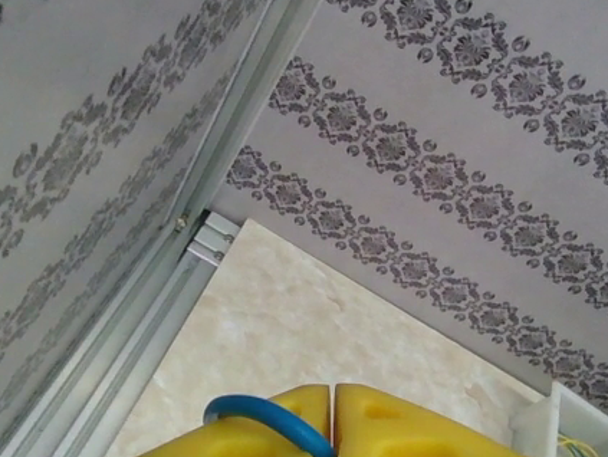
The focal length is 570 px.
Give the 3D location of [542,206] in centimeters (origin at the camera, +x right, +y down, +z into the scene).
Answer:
(24.5, -2.3, 57.0)

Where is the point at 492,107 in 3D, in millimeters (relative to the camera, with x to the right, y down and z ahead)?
(175, -112, 513)

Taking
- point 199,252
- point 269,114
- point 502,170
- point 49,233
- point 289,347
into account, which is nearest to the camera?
point 49,233

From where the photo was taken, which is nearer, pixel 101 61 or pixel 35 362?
pixel 101 61

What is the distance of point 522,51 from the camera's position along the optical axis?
1.539 ft

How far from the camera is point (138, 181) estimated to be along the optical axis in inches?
16.37

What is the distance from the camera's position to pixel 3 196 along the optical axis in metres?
0.205

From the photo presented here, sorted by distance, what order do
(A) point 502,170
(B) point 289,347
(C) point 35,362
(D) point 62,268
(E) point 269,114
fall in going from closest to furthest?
(D) point 62,268 → (C) point 35,362 → (A) point 502,170 → (E) point 269,114 → (B) point 289,347

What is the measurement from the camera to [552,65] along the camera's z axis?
0.469 metres

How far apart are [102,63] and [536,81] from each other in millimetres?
393

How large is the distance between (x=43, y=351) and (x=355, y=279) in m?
0.386

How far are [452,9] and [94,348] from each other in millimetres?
469

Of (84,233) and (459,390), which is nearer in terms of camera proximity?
(84,233)

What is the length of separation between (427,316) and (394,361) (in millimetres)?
83

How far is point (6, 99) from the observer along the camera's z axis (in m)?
0.165

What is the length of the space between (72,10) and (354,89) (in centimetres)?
40.1

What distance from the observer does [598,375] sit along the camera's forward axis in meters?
0.713

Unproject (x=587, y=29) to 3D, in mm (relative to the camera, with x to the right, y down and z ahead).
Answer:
(230, -161, 441)

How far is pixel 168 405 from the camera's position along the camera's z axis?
546 millimetres

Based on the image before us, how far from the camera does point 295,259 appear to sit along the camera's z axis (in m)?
0.711

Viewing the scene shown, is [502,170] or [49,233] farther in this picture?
[502,170]

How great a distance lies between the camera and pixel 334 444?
74mm

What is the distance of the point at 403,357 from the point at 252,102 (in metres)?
0.357
